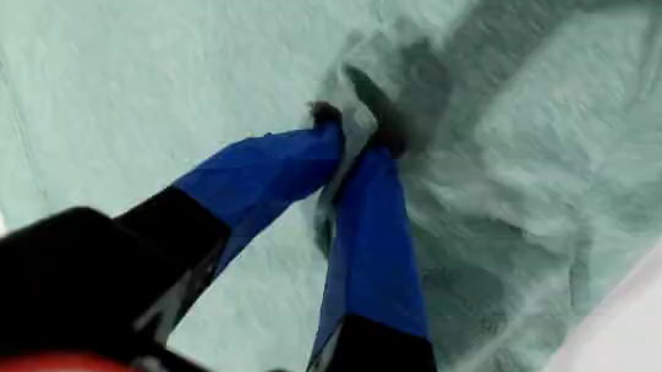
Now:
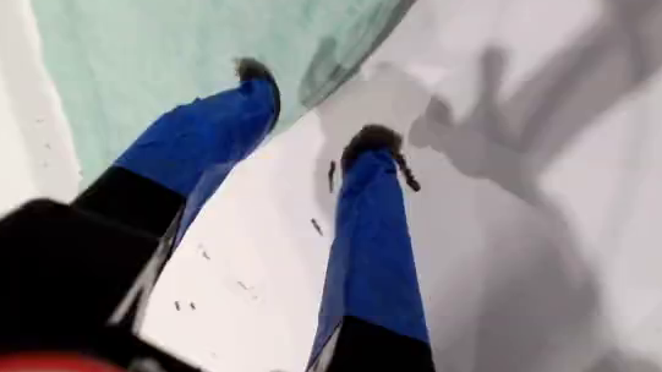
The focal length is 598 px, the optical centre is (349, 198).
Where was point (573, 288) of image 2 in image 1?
out of view
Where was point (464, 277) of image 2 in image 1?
out of view
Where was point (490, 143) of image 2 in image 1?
out of view
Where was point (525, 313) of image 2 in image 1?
out of view
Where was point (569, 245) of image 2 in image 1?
out of view
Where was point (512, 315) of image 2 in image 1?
out of view
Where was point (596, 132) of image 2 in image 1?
out of view
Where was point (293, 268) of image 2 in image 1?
out of view
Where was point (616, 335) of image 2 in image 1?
out of view
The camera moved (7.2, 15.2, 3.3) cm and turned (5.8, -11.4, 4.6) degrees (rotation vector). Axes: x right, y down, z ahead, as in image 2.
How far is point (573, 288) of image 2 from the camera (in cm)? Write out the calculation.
In image 1: out of view, so can't triangulate
Depth by eye ≈ 16.6 cm
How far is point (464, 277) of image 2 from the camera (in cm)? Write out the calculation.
In image 1: out of view, so can't triangulate
Depth by eye ≈ 18.4 cm
